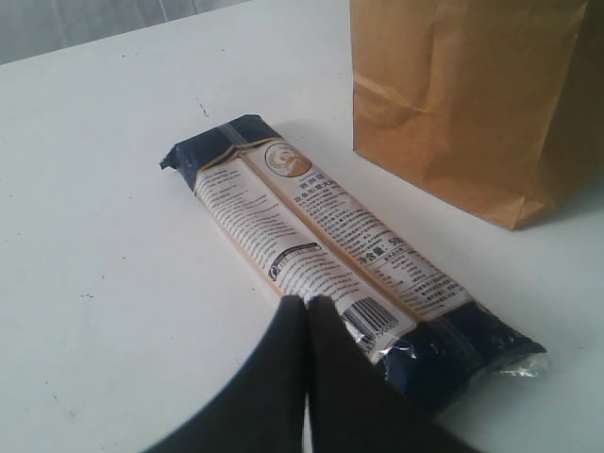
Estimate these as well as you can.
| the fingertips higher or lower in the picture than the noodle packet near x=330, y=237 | lower |
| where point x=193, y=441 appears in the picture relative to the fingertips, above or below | below |
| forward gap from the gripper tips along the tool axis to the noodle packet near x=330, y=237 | 15.2 cm |
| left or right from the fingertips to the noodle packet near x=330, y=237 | right |
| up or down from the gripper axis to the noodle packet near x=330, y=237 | down |
